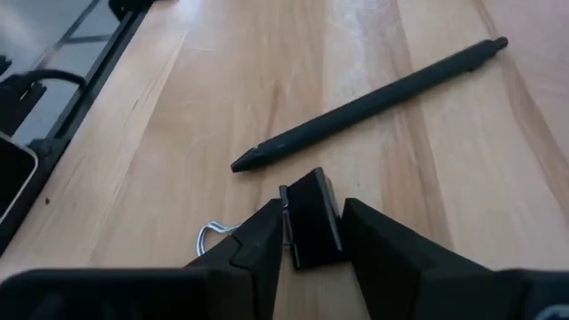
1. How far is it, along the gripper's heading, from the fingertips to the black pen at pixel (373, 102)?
14 mm
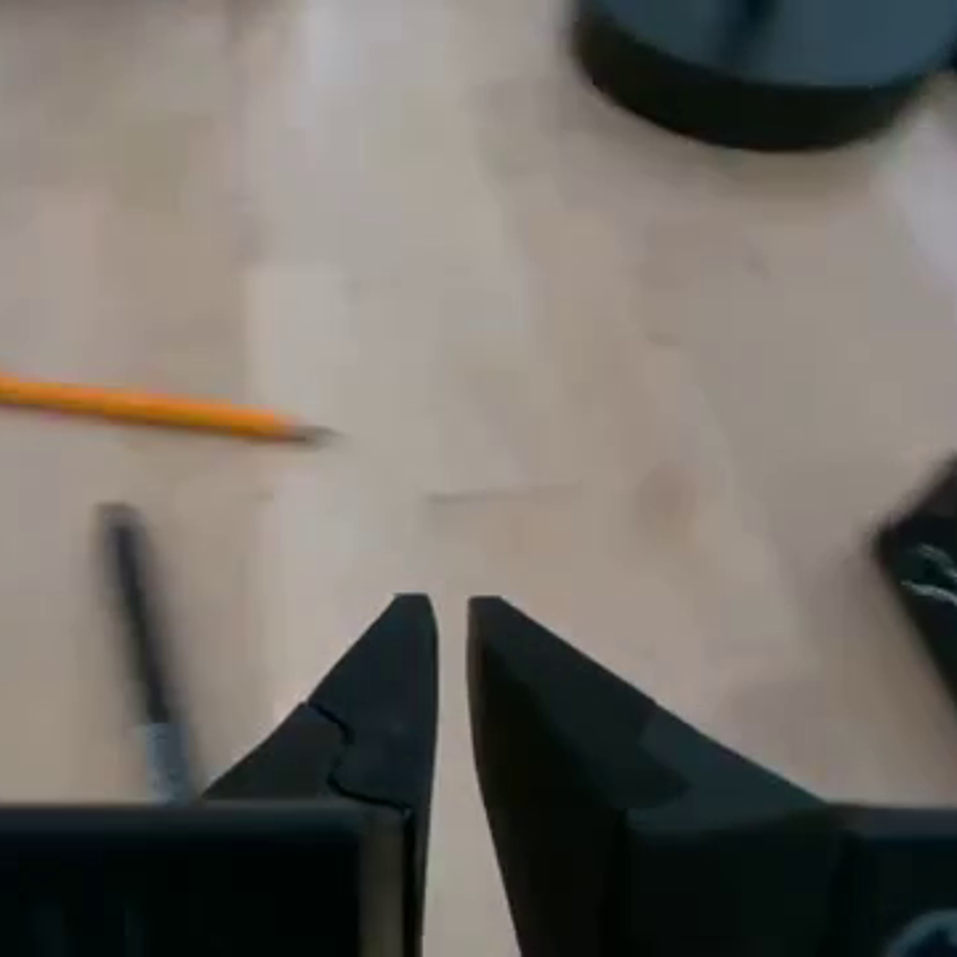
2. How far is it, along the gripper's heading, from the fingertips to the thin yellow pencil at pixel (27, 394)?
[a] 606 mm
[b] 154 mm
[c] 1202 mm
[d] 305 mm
b
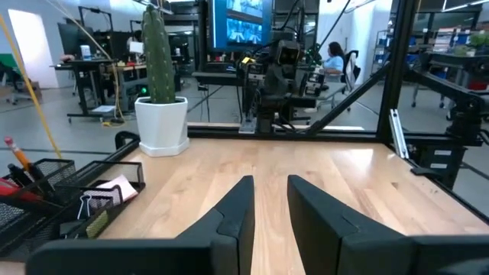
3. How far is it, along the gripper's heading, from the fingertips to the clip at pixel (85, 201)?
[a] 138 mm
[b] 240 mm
b
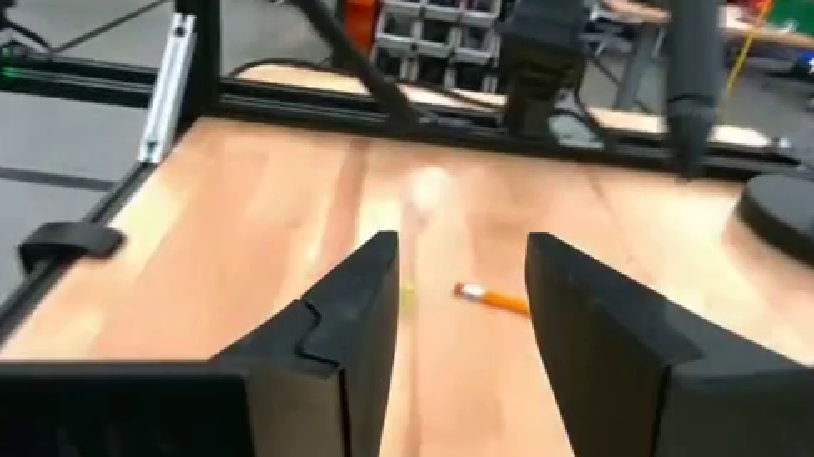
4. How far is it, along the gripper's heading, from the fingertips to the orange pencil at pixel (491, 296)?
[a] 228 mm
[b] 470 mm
a
